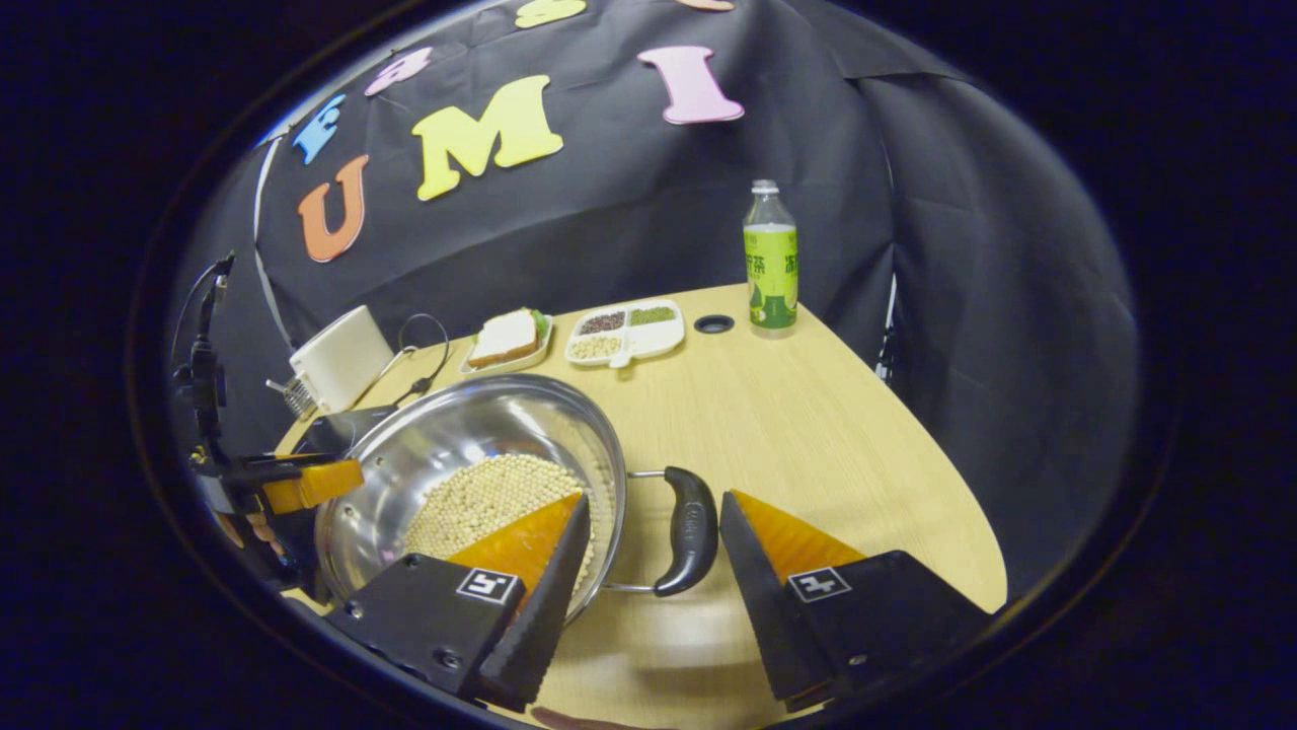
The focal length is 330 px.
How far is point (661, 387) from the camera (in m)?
0.345
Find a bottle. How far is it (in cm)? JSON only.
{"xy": [767, 224], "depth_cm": 30.2}
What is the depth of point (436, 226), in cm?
56.9
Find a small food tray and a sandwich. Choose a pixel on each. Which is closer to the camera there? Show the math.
Small food tray: pixel (636, 341), depth: about 42.2 cm
Sandwich: pixel (511, 336), depth: about 47.0 cm
Depths: 42.2 < 47.0
Closer: small food tray
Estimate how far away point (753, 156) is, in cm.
51.9
